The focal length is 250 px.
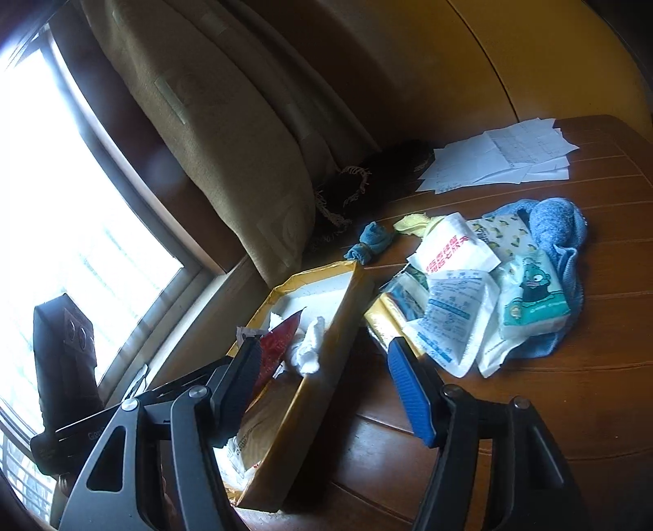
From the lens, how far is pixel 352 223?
51.0 cm

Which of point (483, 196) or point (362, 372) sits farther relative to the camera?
point (483, 196)

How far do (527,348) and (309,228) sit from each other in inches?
16.21

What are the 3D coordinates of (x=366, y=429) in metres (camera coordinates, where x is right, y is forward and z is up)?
(0.034, 0.180, -0.130)

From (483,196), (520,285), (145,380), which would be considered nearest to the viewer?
(520,285)

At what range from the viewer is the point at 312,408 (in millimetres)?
198

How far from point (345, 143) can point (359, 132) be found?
54mm

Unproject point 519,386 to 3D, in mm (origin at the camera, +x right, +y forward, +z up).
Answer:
(138, 126, -79)

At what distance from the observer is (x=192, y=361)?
0.380 meters

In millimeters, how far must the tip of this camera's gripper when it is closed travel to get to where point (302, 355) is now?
84

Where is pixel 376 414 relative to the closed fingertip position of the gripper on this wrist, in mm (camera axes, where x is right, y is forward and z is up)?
(41, 57, -81)

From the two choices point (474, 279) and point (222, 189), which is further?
point (222, 189)

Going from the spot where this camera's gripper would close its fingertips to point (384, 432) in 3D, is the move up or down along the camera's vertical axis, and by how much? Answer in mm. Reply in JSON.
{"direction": "down", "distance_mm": 89}

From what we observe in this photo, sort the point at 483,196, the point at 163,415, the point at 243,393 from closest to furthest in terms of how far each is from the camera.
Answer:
the point at 163,415 < the point at 243,393 < the point at 483,196

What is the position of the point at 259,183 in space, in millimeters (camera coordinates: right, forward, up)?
(-114, 398, 157)

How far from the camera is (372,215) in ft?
1.565

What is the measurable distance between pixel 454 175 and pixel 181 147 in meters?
0.490

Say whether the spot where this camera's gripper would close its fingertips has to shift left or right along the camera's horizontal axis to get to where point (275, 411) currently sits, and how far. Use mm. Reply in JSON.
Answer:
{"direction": "left", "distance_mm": 49}

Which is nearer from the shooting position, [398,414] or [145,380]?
[398,414]

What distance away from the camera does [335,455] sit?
0.574 feet

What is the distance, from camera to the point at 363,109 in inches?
21.92

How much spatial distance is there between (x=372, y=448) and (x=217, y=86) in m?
0.578

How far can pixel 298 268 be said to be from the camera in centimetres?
45.1

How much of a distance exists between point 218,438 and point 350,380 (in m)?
0.185

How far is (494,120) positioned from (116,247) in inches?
35.46

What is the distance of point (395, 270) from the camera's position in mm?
314

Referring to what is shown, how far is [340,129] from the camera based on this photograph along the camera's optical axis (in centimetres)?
60.5
